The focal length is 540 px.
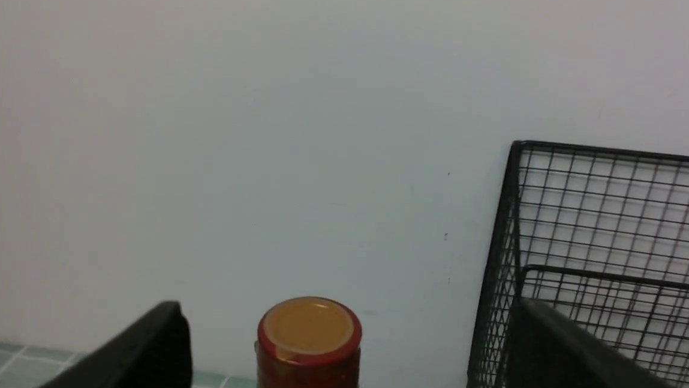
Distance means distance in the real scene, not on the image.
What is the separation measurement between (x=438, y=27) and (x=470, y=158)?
0.293 feet

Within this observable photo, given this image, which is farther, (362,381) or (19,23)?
(362,381)

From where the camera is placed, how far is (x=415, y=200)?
390 millimetres

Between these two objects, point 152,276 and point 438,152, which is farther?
point 152,276

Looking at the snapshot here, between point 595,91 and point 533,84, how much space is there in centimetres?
3.7

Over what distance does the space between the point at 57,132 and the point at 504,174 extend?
33.3 cm

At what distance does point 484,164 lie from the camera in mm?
373

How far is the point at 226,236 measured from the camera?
425 mm

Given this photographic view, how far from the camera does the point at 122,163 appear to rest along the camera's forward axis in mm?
416

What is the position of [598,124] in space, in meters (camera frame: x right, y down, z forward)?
(0.163, -0.045, 0.350)

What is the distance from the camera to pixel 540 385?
0.328ft

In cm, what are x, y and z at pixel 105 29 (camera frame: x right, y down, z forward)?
(-16.7, -11.5, 38.0)

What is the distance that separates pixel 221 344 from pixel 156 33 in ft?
0.841

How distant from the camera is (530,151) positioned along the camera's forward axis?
0.364 metres

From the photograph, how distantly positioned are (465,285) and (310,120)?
0.555ft

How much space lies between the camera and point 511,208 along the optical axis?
352 millimetres

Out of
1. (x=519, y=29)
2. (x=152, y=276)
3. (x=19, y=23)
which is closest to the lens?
(x=519, y=29)

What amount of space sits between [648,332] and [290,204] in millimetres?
279

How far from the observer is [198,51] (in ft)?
1.231

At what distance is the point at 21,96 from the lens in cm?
40.8

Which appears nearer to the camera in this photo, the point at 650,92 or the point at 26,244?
the point at 650,92

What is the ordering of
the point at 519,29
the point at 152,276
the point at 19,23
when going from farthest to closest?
the point at 152,276 > the point at 19,23 > the point at 519,29

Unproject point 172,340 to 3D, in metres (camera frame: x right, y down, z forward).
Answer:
(-0.033, 0.028, 0.104)
